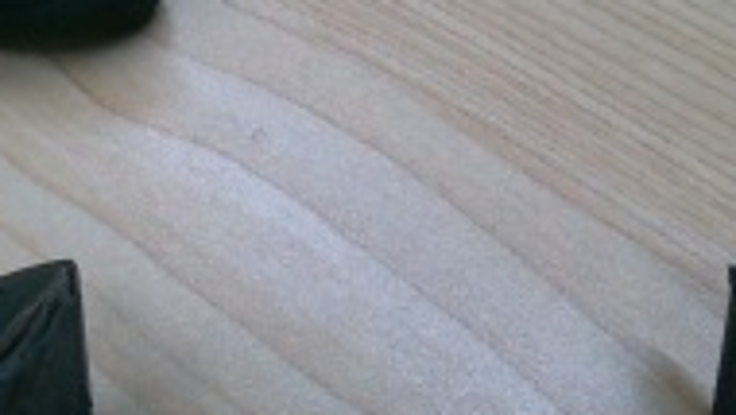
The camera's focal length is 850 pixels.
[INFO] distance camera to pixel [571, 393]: 0.106 meters
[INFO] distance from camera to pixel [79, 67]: 0.130 meters
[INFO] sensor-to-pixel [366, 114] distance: 0.128 meters
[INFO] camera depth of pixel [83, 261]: 0.113 meters
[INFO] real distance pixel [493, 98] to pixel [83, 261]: 0.065 meters
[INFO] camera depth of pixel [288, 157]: 0.123 meters
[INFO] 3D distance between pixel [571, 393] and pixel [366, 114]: 0.050 meters
